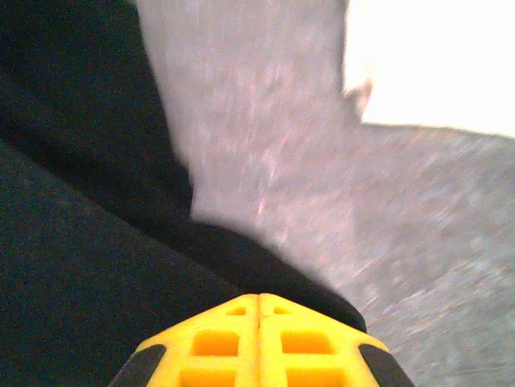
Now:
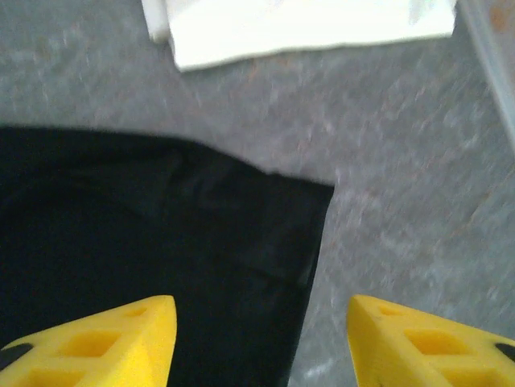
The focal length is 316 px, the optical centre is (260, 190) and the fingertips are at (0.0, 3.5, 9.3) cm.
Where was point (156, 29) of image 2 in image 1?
[350, 89]
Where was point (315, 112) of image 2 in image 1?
[462, 184]
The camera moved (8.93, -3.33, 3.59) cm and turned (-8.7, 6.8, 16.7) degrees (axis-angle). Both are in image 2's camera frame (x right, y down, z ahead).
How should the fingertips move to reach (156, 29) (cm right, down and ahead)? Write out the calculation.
In image 1: (350, 89)
Lens distortion: small
With the camera's turn undone = (350, 89) rotated by (8.7, -6.8, -16.7) degrees = (275, 19)
Disparity in x = 275 - 156 = 119 px
Pixels from centre = 275 - 260 = 15 px
Depth = (focal length * move right - pixels from centre * move ahead) / disparity = (316 * 8.93 - 15 * 3.59) / 119 = (2821.88 - 53.85) / 119 = 2768.03 / 119 = 23.3 cm
Right of the camera ≈ -7.8 cm
Down from the camera ≈ -12.0 cm
Offset = (right, down, depth) - fingertips = (-7.8, -12.0, 23.3) - (0.0, 3.5, 9.3) = (-7.8, -15.5, 14.0) cm
Between the fingers? no
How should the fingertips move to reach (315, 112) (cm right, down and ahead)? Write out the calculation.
In image 1: (462, 184)
Lens distortion: small
With the camera's turn undone = (462, 184) rotated by (8.7, -6.8, -16.7) degrees = (401, 87)
Disparity in x = 401 - 315 = 86 px
Pixels from centre = 401 - 260 = 141 px
Depth = (focal length * move right - pixels from centre * move ahead) / disparity = (316 * 8.93 - 141 * 3.59) / 86 = (2821.88 - 506.19) / 86 = 2315.69 / 86 = 26.9 cm
Right of the camera = (x - centre x) * depth / focal length = (315 - 260) * 26.9 / 316 = 4.7 cm
Down from the camera = (y - centre y) * depth / focal length = (112 - 190) * 26.9 / 316 = -6.6 cm
Offset = (right, down, depth) - fingertips = (4.7, -6.6, 26.9) - (0.0, 3.5, 9.3) = (4.7, -10.1, 17.6) cm
Between the fingers? no
